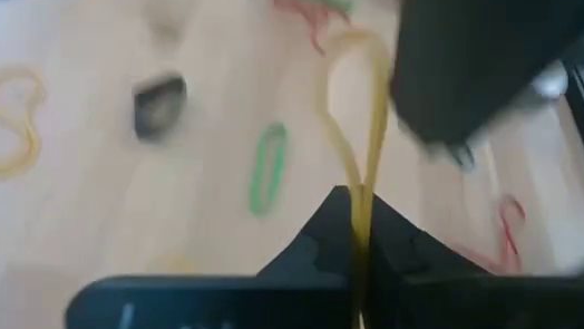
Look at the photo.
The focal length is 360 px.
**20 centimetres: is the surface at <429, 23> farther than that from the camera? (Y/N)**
N

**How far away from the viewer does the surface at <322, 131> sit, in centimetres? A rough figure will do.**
About 33 centimetres.

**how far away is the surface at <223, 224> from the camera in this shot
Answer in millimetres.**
The camera is 263 millimetres from the surface at <223, 224>.

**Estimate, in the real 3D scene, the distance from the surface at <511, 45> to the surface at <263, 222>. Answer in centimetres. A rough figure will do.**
About 23 centimetres apart.

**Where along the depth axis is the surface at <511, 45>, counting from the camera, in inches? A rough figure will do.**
Around 2 inches.

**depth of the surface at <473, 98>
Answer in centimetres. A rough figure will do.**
It's roughly 7 centimetres from the lens.

